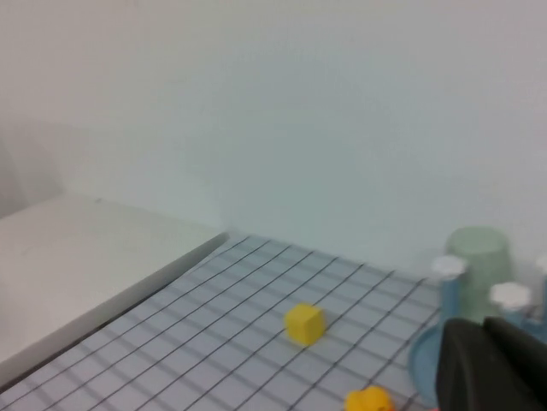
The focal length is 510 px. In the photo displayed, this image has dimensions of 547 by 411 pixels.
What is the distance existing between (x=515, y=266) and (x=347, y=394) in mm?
232

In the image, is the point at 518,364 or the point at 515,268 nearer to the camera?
the point at 518,364

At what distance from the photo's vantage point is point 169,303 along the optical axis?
0.67 m

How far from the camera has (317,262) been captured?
27.34 inches

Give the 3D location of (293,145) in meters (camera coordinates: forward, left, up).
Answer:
(0.670, -0.035, 0.087)

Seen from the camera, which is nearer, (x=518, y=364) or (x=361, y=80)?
(x=518, y=364)

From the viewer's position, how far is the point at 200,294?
674 mm

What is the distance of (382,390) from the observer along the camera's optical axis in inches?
17.52

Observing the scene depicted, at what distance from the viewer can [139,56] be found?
78.0cm

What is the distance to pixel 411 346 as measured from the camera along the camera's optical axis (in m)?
0.53

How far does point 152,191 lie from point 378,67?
501 mm

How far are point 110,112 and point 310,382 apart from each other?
0.60 m

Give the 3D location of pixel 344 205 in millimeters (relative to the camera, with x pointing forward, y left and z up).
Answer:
(663, -101, 8)

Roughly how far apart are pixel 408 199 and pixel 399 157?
0.172ft

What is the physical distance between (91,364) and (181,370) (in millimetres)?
111

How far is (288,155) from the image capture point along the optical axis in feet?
2.24

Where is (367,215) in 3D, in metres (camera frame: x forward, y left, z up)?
(0.647, -0.127, -0.004)

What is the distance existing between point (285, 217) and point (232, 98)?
183 mm

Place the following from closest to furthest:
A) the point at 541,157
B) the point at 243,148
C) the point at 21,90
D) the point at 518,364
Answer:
the point at 518,364 < the point at 541,157 < the point at 243,148 < the point at 21,90

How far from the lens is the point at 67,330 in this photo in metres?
0.66

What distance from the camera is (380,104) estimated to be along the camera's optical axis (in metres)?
0.57

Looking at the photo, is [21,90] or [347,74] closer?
[347,74]

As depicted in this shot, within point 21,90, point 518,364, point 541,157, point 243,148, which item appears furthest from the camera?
point 21,90
